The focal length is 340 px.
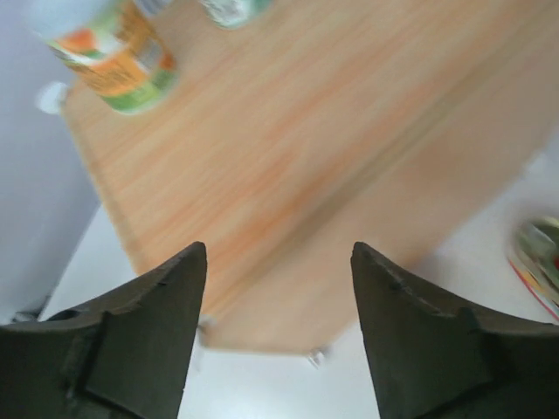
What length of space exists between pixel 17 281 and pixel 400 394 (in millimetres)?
826

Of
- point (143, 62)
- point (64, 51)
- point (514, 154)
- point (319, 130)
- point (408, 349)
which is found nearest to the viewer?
point (408, 349)

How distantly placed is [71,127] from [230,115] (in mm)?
168

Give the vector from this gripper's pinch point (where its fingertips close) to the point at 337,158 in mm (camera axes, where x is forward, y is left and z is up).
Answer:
(58, -35, 48)

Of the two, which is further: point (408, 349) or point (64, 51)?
point (64, 51)

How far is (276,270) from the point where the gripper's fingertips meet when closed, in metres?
0.058

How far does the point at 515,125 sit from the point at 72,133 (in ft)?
1.296

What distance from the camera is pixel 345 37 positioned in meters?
0.252

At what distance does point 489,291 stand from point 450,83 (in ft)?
1.076

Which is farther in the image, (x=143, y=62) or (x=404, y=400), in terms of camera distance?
(x=143, y=62)

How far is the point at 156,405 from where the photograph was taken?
8.9 cm

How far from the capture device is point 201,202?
23.0cm

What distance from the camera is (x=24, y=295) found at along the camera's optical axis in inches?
27.61

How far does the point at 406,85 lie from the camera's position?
21.3 centimetres

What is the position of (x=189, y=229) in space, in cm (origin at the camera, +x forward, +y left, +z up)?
(22.3, 6.1, -1.3)

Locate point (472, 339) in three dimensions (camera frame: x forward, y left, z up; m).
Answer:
(0.057, -0.032, -0.022)

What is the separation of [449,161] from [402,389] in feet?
0.678

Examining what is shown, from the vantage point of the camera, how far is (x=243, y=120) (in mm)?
251

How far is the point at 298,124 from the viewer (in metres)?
0.231

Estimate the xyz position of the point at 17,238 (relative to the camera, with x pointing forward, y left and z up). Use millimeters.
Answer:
(662, 521, -58)

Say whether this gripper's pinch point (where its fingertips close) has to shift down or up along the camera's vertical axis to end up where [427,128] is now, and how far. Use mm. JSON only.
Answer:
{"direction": "up", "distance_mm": 64}

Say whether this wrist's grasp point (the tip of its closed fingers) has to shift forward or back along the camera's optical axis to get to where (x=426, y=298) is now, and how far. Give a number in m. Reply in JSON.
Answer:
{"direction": "back", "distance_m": 0.063}

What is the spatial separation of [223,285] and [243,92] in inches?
5.94

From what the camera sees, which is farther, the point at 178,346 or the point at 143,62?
the point at 143,62

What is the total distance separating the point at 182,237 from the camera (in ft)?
0.728

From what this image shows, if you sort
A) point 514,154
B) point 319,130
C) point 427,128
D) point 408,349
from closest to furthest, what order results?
point 408,349 → point 427,128 → point 319,130 → point 514,154

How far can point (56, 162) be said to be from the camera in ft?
2.264
